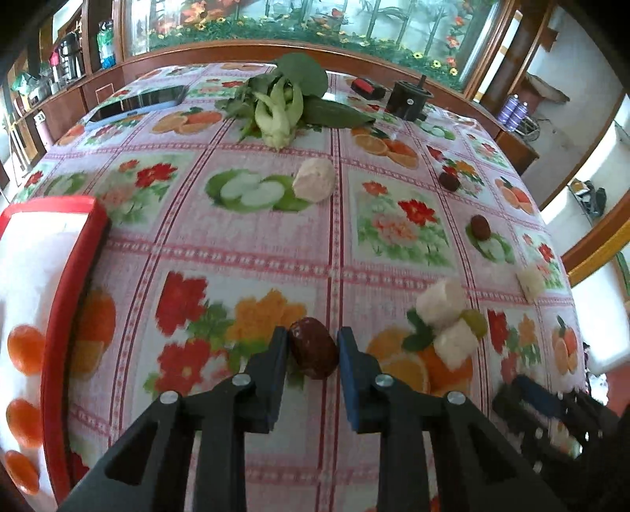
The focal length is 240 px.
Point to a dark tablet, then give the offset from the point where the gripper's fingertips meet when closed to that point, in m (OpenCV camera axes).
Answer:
[138, 102], offset (-0.261, -0.288, 0.095)

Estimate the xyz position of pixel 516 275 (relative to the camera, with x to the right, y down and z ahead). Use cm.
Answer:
(22.4, 0.5, 19.6)

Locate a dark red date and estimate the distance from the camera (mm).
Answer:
[314,347], 111 mm

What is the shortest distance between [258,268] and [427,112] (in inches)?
18.38

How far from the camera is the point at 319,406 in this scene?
0.377 ft

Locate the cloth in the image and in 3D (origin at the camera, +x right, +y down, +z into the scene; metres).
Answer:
(289, 233), at (-0.015, -0.026, 0.163)

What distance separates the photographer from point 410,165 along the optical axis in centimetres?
24.3

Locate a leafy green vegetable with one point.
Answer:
(282, 104)

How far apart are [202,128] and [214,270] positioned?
7.22 inches

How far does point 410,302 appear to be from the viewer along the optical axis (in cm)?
15.6

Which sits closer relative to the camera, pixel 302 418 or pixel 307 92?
pixel 302 418

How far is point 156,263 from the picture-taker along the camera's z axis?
135 mm

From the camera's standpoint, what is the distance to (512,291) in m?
0.184

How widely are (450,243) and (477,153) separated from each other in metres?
0.277

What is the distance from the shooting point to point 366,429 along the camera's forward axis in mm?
66

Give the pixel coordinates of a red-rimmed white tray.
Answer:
[59,315]

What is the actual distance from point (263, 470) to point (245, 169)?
0.215 metres

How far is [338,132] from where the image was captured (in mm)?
246

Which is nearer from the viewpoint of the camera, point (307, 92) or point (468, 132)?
point (307, 92)

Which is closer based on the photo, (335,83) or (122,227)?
(122,227)

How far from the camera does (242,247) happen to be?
0.498 feet

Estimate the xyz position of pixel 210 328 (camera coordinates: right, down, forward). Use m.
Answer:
(-0.056, 0.032, 0.124)
